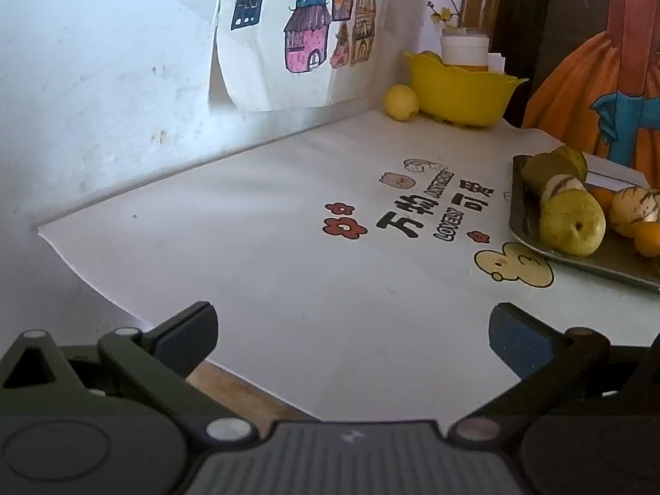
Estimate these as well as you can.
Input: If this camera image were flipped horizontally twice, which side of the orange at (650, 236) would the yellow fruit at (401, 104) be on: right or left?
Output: left
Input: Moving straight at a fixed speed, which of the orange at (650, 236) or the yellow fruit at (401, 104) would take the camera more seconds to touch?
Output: the yellow fruit
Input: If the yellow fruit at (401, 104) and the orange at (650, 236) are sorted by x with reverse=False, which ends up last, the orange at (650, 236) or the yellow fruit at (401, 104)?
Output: the orange
